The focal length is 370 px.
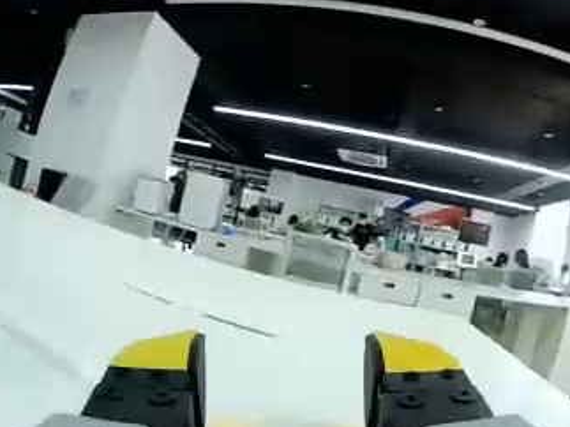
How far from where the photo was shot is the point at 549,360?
2209mm

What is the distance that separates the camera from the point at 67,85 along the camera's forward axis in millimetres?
3180

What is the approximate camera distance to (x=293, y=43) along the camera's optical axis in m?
3.535

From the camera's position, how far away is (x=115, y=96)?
3041 mm

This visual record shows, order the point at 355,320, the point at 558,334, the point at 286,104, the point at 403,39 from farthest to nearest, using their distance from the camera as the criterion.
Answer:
1. the point at 286,104
2. the point at 403,39
3. the point at 558,334
4. the point at 355,320

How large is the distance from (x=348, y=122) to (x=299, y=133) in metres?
0.695

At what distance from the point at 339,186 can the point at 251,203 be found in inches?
48.30

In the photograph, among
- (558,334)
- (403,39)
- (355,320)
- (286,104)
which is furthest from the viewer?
(286,104)

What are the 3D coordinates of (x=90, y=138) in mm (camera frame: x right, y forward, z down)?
(-1757, 3012, -643)

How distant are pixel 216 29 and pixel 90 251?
3440 millimetres

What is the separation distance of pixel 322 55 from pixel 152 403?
12.954 ft

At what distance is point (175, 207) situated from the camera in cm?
311.7

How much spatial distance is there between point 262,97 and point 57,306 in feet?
15.582

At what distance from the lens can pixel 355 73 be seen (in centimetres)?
380.5

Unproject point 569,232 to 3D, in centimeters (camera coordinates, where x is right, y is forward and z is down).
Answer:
(448.2, 467.9, 42.3)

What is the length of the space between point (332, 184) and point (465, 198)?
1.960 metres

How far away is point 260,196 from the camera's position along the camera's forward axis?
499.3 centimetres

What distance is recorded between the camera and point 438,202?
5.044 metres

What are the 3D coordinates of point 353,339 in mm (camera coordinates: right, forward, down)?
(117, 609, 218)

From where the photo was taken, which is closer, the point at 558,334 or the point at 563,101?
the point at 558,334

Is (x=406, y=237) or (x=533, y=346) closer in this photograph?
(x=533, y=346)

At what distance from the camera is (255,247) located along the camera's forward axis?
8.735 feet
